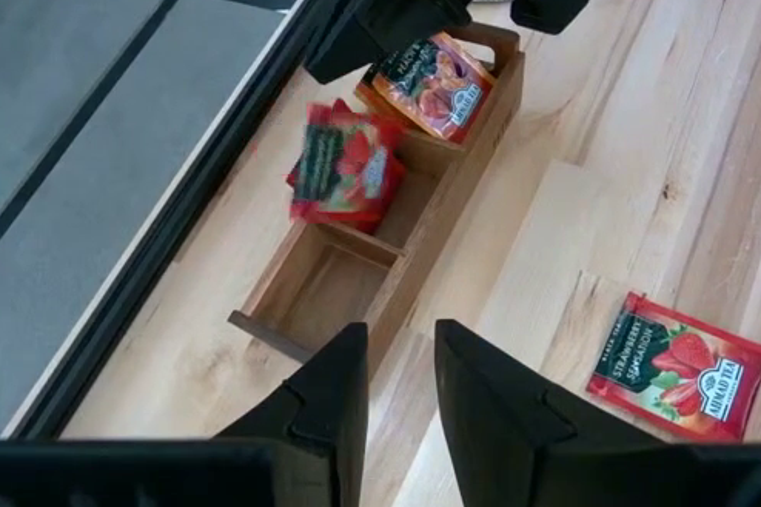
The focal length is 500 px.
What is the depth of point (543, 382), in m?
0.075
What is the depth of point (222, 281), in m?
0.365
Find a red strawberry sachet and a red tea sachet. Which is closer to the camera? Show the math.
Red strawberry sachet: at (680, 372), depth ≈ 26.9 cm
Red tea sachet: at (425, 87), depth ≈ 31.5 cm
Depths: 26.9 < 31.5
Answer: red strawberry sachet
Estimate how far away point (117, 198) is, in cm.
158.7
